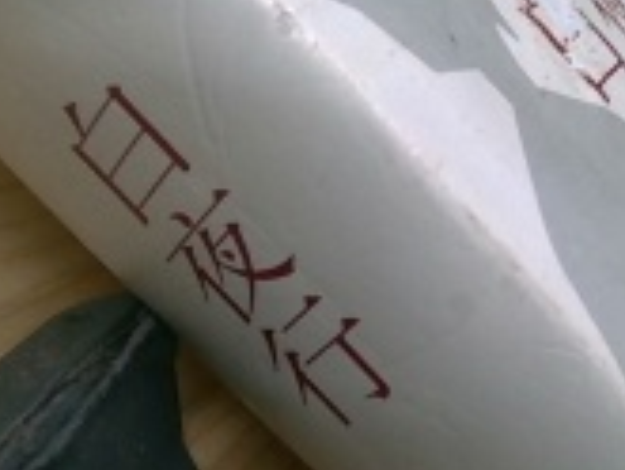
<question>Quick one: depth of pixel column 414, row 77?
A. 0.154 m
B. 0.073 m</question>
<answer>B.</answer>
<question>Give me the range from the camera to pixel column 308, row 233.
A. 0.043 m
B. 0.015 m
C. 0.071 m
D. 0.026 m</question>
<answer>C.</answer>
<question>Is the gap between the camera and pixel column 448, row 365 smaller than 0.04 m?
A. No
B. Yes</question>
<answer>A.</answer>
<question>please estimate depth for pixel column 479, row 365
A. 0.013 m
B. 0.069 m
C. 0.040 m
D. 0.023 m</question>
<answer>B.</answer>
<question>depth of pixel column 437, row 161
A. 0.069 m
B. 0.035 m
C. 0.018 m
D. 0.135 m</question>
<answer>A.</answer>
<question>How far is pixel column 251, row 62 from me, looking through this camera?
A. 0.103 m
B. 0.069 m
C. 0.046 m
D. 0.031 m</question>
<answer>B.</answer>
